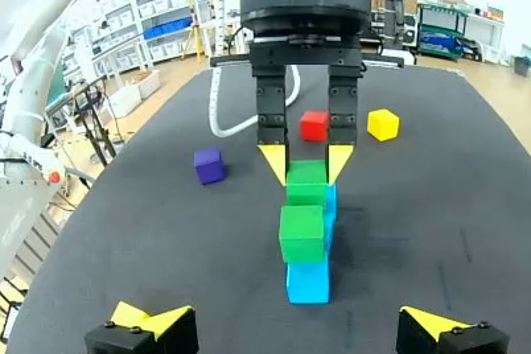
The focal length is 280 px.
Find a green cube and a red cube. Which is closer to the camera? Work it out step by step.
Green cube: pixel (303, 222), depth: about 19.0 cm
Red cube: pixel (315, 120), depth: about 34.4 cm
Compare the depths: 19.0 < 34.4
Closer to the camera: green cube
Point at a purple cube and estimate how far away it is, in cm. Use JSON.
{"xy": [209, 164], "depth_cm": 30.0}
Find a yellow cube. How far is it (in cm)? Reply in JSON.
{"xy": [382, 124], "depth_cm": 34.2}
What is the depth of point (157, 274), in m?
0.233
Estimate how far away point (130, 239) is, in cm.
26.2
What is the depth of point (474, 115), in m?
0.413
